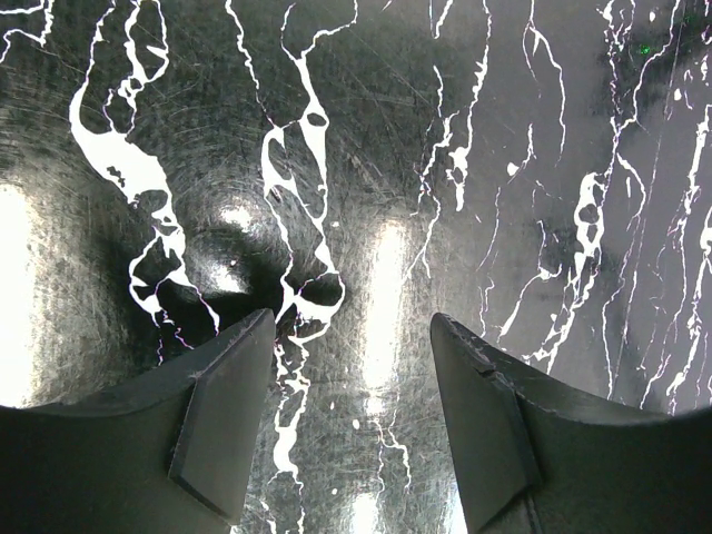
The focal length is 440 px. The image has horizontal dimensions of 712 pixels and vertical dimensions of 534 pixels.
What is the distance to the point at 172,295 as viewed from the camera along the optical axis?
0.140 metres

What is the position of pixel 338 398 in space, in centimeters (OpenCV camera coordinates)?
(-0.8, 5.1, 17.5)

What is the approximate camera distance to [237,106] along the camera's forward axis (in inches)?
5.51

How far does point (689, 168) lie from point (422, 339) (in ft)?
0.701

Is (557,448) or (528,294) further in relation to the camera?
(528,294)

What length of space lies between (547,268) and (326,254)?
0.123m

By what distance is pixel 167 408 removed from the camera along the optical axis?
69 millimetres

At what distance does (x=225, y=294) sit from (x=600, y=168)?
20.0cm

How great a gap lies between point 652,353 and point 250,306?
265 mm

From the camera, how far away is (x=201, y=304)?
0.474 feet

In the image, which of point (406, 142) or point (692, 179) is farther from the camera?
point (692, 179)

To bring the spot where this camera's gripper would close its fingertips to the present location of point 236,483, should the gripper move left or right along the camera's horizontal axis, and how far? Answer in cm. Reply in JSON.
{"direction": "left", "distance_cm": 2.9}

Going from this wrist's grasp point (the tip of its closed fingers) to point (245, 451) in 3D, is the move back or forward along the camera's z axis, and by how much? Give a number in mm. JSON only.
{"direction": "back", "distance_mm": 32}

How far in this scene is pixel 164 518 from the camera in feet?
0.240

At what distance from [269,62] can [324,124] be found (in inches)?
1.05

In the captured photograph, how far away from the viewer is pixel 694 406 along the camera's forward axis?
0.316m

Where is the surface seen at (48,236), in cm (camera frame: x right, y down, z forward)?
(-8.8, -1.0, 12.2)

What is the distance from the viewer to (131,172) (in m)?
0.129

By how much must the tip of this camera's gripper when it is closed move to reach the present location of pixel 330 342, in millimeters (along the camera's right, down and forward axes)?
(-8, 8, 20)

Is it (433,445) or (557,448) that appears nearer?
(557,448)

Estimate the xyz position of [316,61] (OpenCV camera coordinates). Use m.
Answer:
(-0.014, -0.073, 0.150)

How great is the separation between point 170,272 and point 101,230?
0.075 ft

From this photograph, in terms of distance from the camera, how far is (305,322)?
0.163 metres

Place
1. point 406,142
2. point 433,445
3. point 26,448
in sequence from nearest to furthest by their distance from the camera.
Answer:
1. point 26,448
2. point 406,142
3. point 433,445

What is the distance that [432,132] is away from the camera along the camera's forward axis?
17.6 centimetres

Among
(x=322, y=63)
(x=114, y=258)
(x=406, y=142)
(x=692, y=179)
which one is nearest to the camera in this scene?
(x=114, y=258)

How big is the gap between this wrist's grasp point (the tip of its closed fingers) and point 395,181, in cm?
6.1
